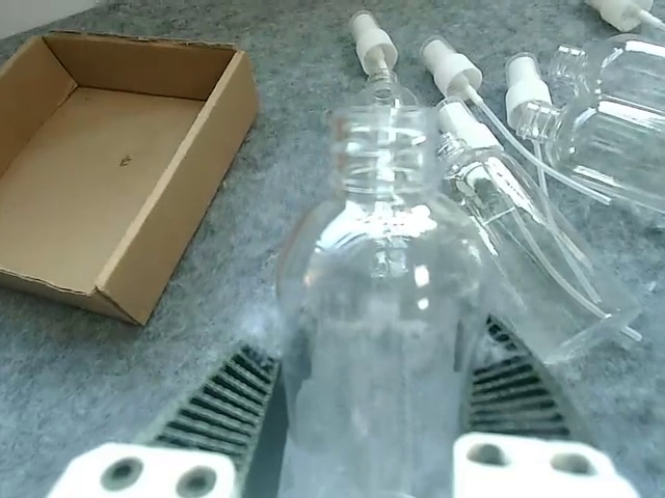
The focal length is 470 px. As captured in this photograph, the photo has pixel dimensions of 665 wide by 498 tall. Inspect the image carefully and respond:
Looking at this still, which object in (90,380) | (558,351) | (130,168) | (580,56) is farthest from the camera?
(130,168)

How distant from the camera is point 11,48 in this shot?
37.6 cm

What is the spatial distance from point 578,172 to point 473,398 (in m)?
0.186

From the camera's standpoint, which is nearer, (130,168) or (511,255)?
(511,255)

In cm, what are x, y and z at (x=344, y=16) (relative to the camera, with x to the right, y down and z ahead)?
(0.9, -16.5, 33.3)

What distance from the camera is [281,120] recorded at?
0.943ft

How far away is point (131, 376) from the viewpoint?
21.5 centimetres

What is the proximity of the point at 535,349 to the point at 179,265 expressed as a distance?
173mm

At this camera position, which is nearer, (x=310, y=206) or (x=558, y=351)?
(x=558, y=351)

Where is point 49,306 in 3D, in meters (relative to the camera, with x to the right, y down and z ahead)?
(-0.145, 0.030, 0.241)

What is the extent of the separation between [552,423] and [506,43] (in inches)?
10.77

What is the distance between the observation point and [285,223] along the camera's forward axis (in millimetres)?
247

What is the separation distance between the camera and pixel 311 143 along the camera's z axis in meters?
0.274

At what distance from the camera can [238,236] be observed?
0.810ft

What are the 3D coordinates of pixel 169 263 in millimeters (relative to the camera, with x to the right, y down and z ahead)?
(-79, 7, 230)

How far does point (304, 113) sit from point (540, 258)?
0.523 ft

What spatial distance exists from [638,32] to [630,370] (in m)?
0.215

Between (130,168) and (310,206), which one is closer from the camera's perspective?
(310,206)

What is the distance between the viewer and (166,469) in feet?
0.243

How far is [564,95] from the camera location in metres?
0.264

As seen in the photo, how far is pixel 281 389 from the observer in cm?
10.6

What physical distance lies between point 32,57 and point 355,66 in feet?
0.670

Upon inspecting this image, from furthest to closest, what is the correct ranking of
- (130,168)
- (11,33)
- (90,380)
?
(11,33) → (130,168) → (90,380)
